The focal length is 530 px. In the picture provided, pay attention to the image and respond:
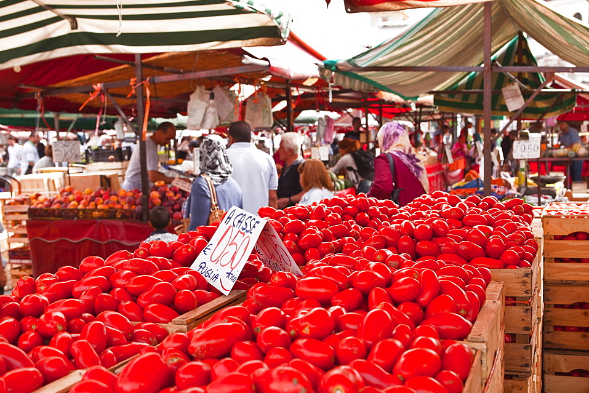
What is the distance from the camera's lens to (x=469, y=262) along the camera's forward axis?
93.1 inches

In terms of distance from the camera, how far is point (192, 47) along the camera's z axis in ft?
13.2

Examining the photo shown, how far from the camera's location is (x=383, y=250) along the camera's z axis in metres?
2.23

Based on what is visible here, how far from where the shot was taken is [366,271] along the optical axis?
174 cm

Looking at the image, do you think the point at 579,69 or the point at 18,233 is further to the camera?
the point at 18,233

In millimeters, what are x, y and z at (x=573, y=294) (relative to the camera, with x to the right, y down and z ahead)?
(1832, 643, 3459)

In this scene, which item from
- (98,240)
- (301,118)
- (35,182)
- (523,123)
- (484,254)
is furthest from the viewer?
(523,123)

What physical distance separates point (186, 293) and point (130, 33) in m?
2.93

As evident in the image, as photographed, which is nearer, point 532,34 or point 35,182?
point 532,34

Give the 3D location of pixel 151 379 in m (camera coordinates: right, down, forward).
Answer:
(-0.33, 0.42, 1.21)

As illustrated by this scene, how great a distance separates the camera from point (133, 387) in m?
1.18

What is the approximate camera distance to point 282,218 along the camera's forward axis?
2.86 metres

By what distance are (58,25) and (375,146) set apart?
20.2 feet

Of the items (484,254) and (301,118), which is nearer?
(484,254)

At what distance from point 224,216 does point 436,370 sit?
1.24 meters

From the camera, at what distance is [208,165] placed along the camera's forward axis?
465cm

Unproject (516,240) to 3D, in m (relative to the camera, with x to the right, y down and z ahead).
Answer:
(1.06, 0.21, 2.51)

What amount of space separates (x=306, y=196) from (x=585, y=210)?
2803 mm

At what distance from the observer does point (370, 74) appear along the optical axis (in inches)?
266

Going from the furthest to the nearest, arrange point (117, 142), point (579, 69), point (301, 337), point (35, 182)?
point (117, 142) > point (35, 182) > point (579, 69) > point (301, 337)

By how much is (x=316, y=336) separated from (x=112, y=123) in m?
16.8

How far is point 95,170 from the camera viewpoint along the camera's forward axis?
8750 mm

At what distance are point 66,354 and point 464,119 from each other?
1853 cm
